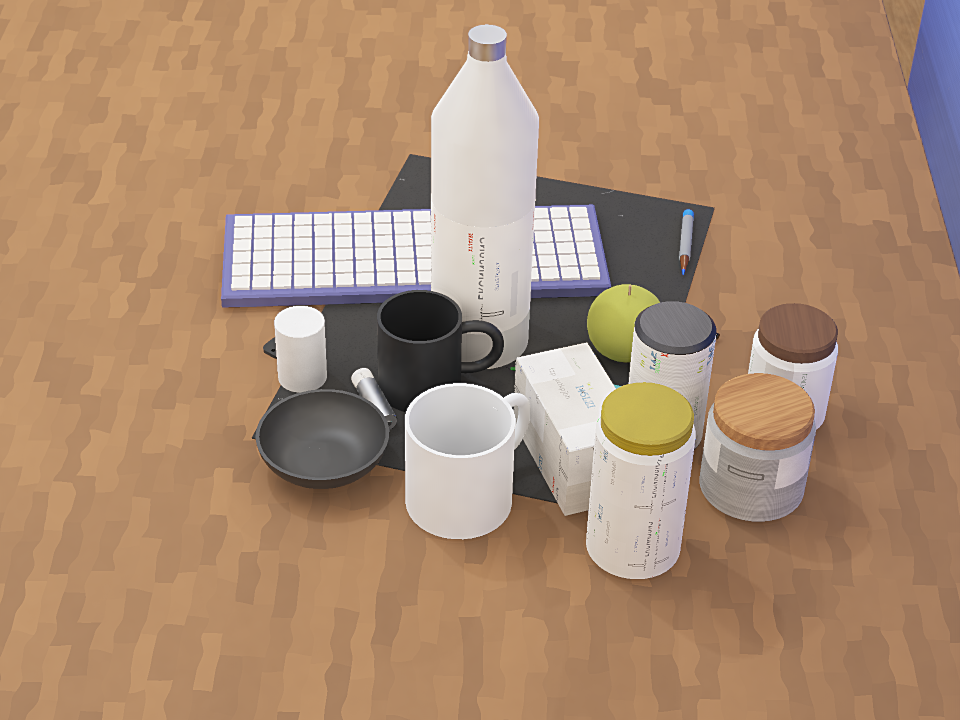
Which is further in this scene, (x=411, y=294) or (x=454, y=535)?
(x=411, y=294)

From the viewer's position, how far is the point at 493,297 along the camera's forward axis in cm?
152.7

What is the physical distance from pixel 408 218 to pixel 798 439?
496 millimetres

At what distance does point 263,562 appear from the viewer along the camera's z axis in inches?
55.09

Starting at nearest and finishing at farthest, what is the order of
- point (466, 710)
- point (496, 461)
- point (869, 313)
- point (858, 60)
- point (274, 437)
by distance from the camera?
point (466, 710)
point (496, 461)
point (274, 437)
point (869, 313)
point (858, 60)

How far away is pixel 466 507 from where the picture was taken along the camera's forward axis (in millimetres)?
1398

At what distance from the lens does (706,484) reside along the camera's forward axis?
1448 millimetres

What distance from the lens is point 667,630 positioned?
135.5 cm

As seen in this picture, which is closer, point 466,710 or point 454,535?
point 466,710

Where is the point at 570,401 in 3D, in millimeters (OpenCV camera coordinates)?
(73, 33, 1439)

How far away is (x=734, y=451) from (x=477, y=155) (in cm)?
31.1

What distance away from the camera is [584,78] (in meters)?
1.95

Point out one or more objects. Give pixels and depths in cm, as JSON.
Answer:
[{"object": "mug", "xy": [462, 481], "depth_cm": 137.9}, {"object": "keyboard", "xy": [386, 256], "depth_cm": 167.2}]

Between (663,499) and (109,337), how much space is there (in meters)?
0.56

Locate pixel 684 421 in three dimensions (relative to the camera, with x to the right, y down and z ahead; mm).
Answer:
(150, 45, 1314)

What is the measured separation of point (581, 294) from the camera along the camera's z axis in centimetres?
165.5

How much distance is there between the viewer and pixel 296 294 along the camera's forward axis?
64.24 inches

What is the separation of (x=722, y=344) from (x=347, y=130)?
0.49 m
